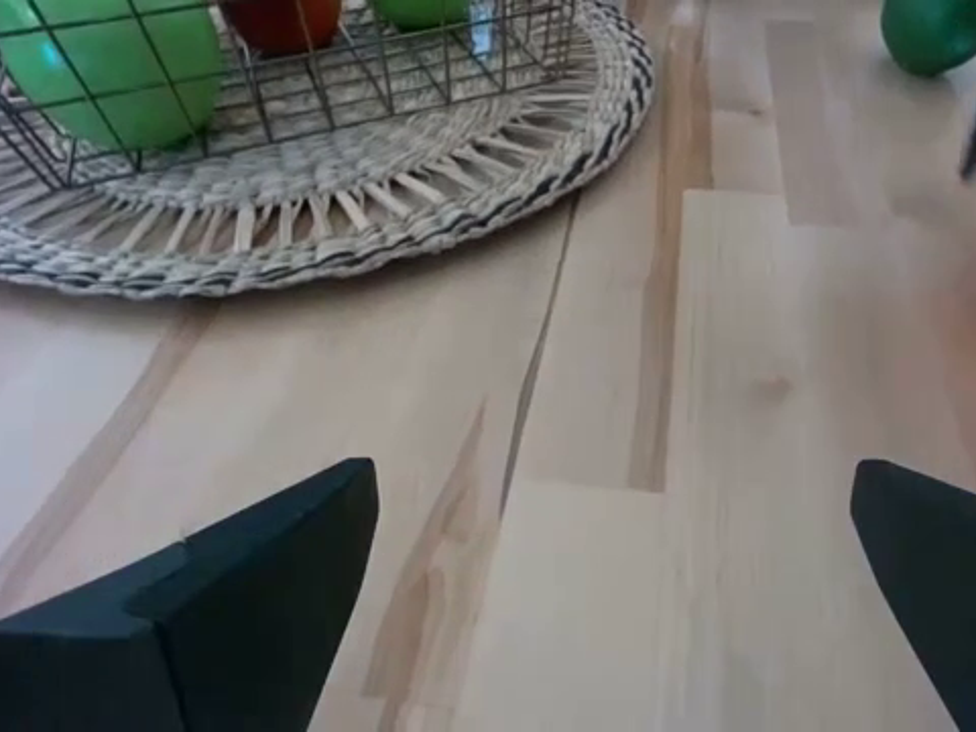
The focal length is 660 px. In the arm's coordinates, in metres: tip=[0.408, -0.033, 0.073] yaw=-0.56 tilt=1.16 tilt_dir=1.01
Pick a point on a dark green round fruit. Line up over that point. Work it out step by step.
Dark green round fruit: at (930, 31)
Spot straight below the gripper: (598, 656)
Gap right in the picture ≈ 0.178 m
Gap up in the picture ≈ 0.294 m
Picture right, in the arm's axes = (cos(yaw), sin(yaw)) = (cos(-0.56), sin(-0.56)) = (0.847, -0.531)
Picture up, in the arm's axes = (-sin(yaw), cos(yaw)) = (0.531, 0.847)
Move = gap right · picture right + gap up · picture up = 0.178 · (0.847, -0.531) + 0.294 · (0.531, 0.847) = (0.307, 0.154) m
Target = tip + move = (0.408, -0.033) + (0.307, 0.154) = (0.715, 0.121) m
Distance to move = √(0.307² + 0.154²) = 0.343 m
Lined up already (within 0.02 m)? 0.343 ≥ 0.02, so no
